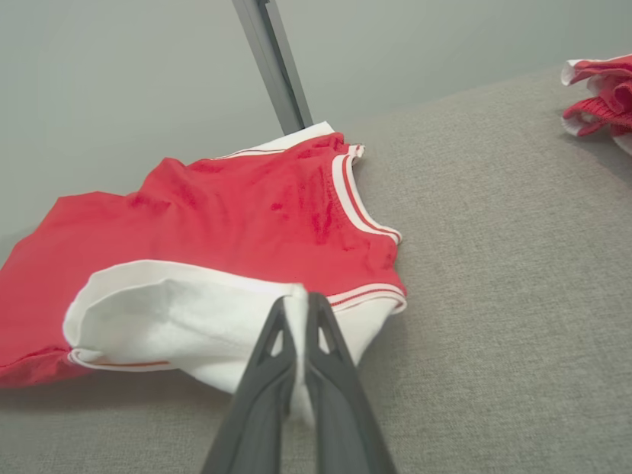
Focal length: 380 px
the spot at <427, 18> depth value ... 658 millimeters
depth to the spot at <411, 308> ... 212 millimeters
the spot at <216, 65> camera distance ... 715 millimeters
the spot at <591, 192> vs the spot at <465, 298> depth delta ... 35 millimeters
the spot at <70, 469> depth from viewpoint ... 199 millimeters
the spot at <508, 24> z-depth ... 660 millimeters
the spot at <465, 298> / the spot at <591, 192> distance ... 112 millimeters
